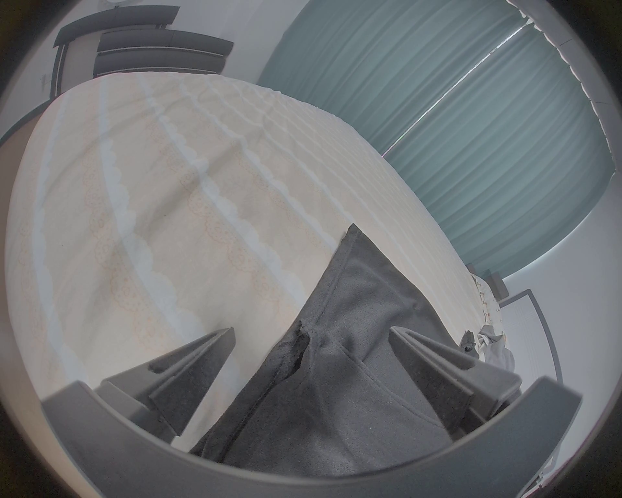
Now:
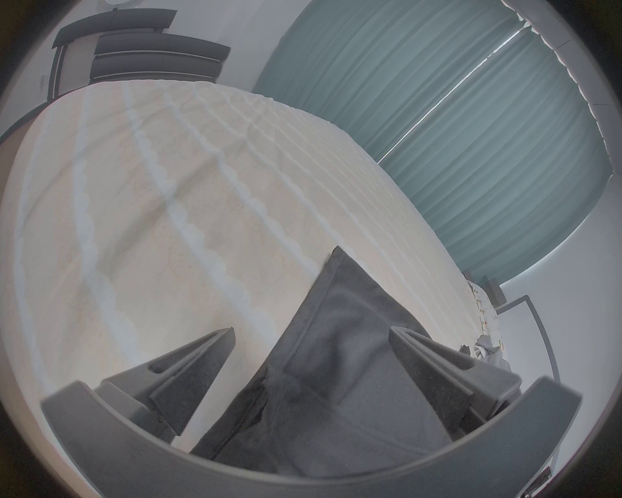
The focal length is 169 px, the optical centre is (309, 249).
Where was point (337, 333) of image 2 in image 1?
[357, 299]
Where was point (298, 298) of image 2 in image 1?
[321, 266]
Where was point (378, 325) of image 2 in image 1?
[391, 297]
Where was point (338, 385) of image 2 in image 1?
[361, 346]
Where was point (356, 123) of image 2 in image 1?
[360, 117]
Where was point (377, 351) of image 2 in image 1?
[392, 319]
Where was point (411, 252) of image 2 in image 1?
[417, 239]
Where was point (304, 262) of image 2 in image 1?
[324, 236]
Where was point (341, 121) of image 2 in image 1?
[345, 115]
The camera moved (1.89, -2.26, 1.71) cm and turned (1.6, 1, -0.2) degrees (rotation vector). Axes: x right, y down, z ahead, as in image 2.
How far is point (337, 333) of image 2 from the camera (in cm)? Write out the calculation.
In image 1: (357, 299)
Lens distortion: too large to triangulate
Estimated depth ≈ 14.3 cm
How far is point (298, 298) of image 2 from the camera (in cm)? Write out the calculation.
In image 1: (321, 266)
Lens distortion: small
Corrected for the turn = (321, 266) rotated by (-1.6, -1, 0.2) degrees = (318, 271)
Shift in y = 271 − 298 = -27 px
Pixels from centre = 271 − 249 = 22 px
Depth = (focal length × move down − pixels from centre × move ahead) ÷ shift = (169 × (-2.26) − 22 × 1.71) ÷ (-27) = (-381.94 − 37.62) ÷ (-27) = -419.56 ÷ (-27) = 15.5 cm
